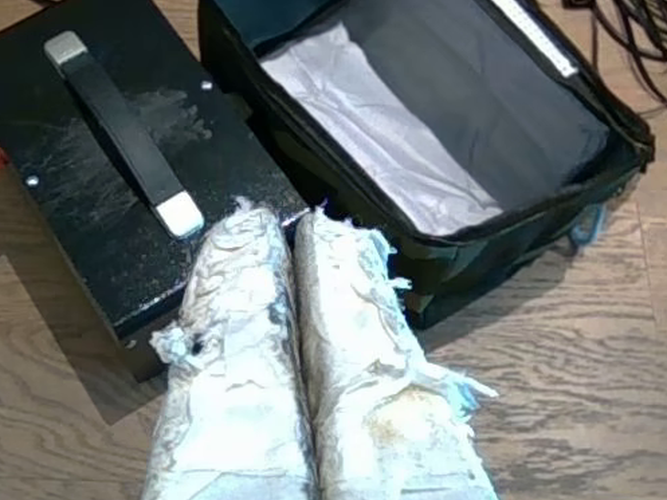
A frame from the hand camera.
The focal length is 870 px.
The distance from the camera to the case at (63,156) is 24.1 in.
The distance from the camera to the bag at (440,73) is 32.0 in.
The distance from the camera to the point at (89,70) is 25.0 in.
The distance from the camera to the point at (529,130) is 30.2 in.
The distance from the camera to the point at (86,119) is 24.6 in.
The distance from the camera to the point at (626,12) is 35.2 in.
